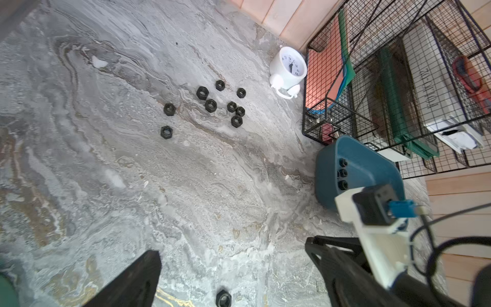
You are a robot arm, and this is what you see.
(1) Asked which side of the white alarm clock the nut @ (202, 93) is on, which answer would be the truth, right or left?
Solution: Left
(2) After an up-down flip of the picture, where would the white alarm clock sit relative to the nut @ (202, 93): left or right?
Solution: Right
